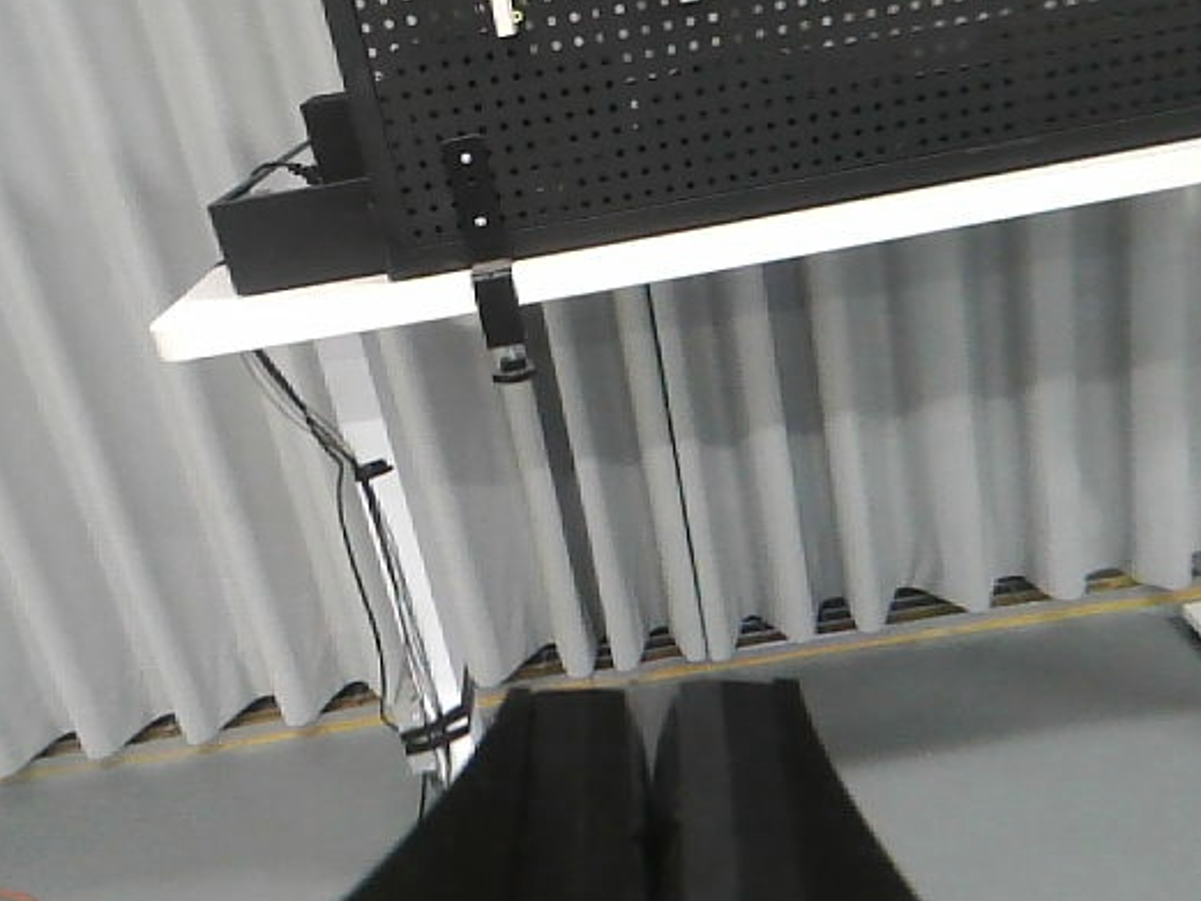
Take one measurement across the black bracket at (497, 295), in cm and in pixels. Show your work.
Actual size ≈ 18.1 cm
Edge pixels: (461, 136), (518, 381)
Size in the image = sqrt((518 - 461)^2 + (381 - 136)^2) = 252 px
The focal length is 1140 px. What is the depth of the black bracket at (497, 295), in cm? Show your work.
Depth = focal length * actual size / size in the image = 1140 * 18.1 / 252 = 81.9 cm
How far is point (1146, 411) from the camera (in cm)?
168.7
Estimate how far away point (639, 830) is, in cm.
9.1
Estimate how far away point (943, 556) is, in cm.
177.7
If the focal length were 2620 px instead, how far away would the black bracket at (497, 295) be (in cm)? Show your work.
Depth = focal length * actual size / size in the image = 2620 * 18.1 / 252 = 188.2 cm
